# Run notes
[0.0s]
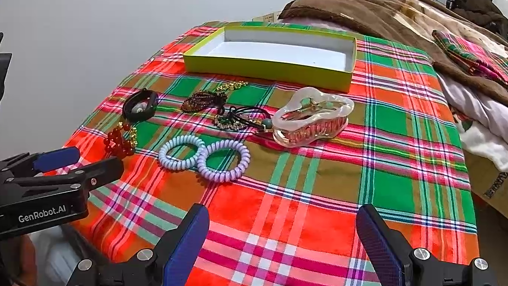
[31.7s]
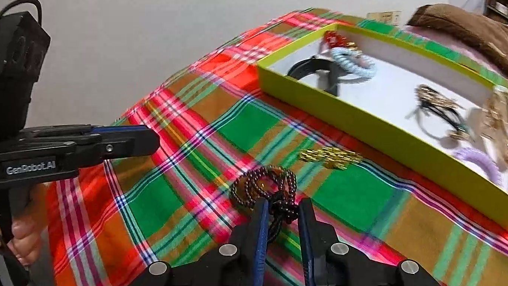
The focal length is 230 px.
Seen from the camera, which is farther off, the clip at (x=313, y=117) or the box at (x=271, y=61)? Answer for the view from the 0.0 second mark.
The box is deeper.
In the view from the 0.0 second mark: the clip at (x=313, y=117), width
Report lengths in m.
Approximately 0.058 metres.
